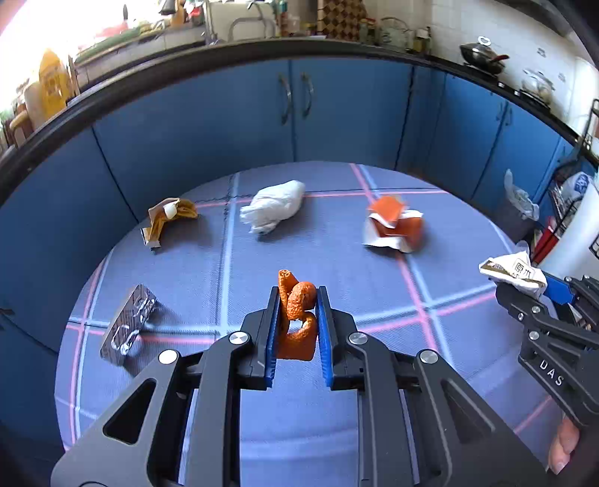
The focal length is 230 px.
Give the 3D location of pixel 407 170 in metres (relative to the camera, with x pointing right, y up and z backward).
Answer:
(0.680, 0.444, -1.290)

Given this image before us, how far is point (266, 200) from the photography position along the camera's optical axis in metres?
0.219

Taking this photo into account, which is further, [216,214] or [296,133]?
[296,133]

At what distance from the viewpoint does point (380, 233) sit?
0.210m

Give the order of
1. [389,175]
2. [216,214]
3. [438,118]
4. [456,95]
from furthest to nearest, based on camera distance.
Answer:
[438,118] → [456,95] → [389,175] → [216,214]

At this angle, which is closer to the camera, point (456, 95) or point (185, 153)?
point (185, 153)

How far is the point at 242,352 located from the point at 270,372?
0.012 meters

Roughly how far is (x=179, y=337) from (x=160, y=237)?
12.4 centimetres

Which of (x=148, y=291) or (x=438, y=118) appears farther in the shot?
(x=438, y=118)

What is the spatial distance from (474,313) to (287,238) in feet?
0.650

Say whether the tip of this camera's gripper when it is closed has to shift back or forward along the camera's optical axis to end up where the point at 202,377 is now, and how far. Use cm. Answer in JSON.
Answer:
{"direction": "back", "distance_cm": 7.5}

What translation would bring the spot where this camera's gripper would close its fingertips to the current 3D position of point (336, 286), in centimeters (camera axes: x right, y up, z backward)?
(3.2, -0.3, -5.8)

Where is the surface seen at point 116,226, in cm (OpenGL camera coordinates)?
(-29.5, 2.4, -28.8)

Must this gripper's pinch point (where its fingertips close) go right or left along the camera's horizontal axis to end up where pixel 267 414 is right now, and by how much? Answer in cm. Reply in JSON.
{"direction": "left", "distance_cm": 2.1}

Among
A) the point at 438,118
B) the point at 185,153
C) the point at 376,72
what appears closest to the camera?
the point at 185,153

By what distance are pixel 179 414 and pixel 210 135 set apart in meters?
0.391

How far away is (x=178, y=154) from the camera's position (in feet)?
1.046

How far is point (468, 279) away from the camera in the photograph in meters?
0.184

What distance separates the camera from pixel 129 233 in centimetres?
23.5

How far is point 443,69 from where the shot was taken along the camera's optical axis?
31.71 inches

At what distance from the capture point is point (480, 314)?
0.520ft

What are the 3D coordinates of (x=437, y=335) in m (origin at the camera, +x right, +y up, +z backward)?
(0.113, -0.077, -0.153)

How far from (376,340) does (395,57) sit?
3.006 ft

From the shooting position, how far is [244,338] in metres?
0.076

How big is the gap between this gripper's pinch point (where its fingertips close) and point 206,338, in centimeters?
8.7

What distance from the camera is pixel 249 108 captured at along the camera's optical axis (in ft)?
1.199

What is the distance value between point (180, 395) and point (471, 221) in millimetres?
326
